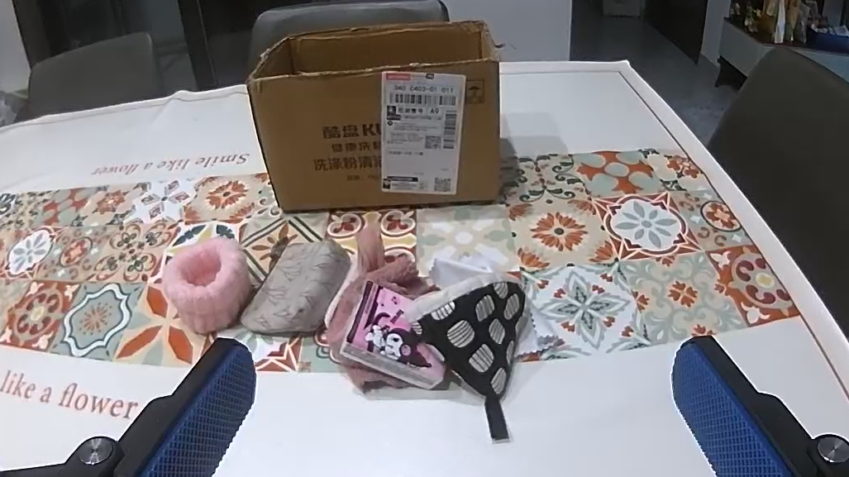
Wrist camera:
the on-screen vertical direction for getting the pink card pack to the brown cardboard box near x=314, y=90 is up
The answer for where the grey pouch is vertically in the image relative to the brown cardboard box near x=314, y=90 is down.
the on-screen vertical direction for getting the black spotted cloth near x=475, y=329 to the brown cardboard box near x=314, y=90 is up
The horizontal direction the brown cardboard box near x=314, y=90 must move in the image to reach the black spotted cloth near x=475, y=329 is right.
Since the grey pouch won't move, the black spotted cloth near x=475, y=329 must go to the left in the image to meet it.
